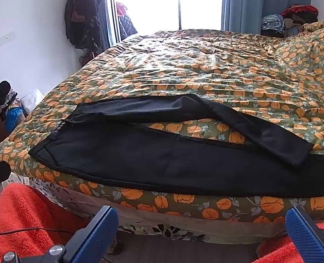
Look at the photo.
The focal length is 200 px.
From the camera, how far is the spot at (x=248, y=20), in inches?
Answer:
The depth is 75.5 inches.
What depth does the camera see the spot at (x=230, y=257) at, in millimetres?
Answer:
Roughly 635 millimetres.
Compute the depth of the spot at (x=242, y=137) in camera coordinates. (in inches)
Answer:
That's 19.8 inches.
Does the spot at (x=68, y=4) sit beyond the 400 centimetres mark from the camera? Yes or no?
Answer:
no
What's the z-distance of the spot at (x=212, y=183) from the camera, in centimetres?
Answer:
It's about 39.5 centimetres away.
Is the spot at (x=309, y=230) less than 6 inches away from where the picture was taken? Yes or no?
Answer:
yes
